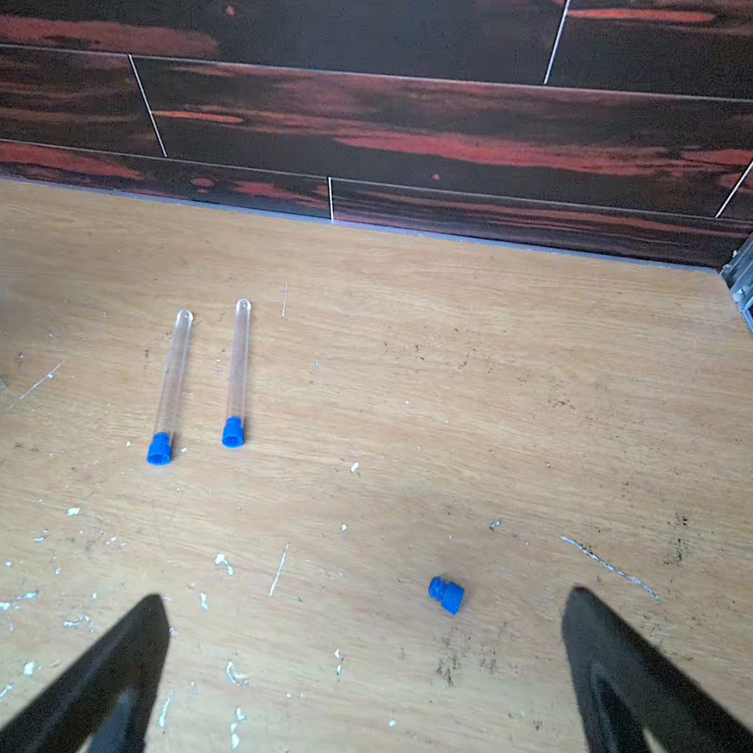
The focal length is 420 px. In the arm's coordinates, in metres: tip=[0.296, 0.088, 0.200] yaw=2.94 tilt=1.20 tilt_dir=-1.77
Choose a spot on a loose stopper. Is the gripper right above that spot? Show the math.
Loose stopper: at (448, 594)
Going straight down, the gripper lands at: (356, 716)
Error right in the image ≈ 0.057 m
Error up in the image ≈ 0.058 m
Image right, in the arm's axes = (cos(yaw), sin(yaw)) = (cos(2.94), sin(2.94)) = (-0.980, 0.200)
Image up, in the arm's axes = (-sin(yaw), cos(yaw)) = (-0.200, -0.980)
Move = error right × image right + error up × image up = 0.057 × (-0.980, 0.200) + 0.058 × (-0.200, -0.980) = (-0.067, -0.045) m
Goal = tip + move = (0.296, 0.088) + (-0.067, -0.045) = (0.229, 0.043) m
Distance to move = √((-0.067)² + (-0.045)²) = 0.081 m
Lined up (within 0.02 m)? 0.081 ≥ 0.02, so no
